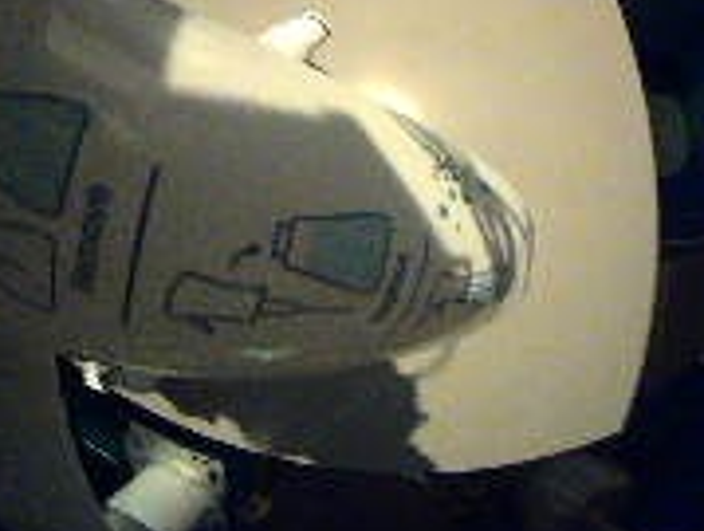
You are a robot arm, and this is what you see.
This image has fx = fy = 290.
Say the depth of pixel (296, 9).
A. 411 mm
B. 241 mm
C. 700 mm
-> B. 241 mm
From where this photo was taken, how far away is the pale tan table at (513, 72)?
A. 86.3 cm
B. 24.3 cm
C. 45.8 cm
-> B. 24.3 cm
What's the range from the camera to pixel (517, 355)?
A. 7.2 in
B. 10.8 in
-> B. 10.8 in
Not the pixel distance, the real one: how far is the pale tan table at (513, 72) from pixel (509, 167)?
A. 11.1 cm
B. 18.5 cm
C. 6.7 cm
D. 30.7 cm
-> A. 11.1 cm
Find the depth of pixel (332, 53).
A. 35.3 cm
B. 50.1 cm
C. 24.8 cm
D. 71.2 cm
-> C. 24.8 cm
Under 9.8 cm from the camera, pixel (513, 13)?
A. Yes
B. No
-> B. No
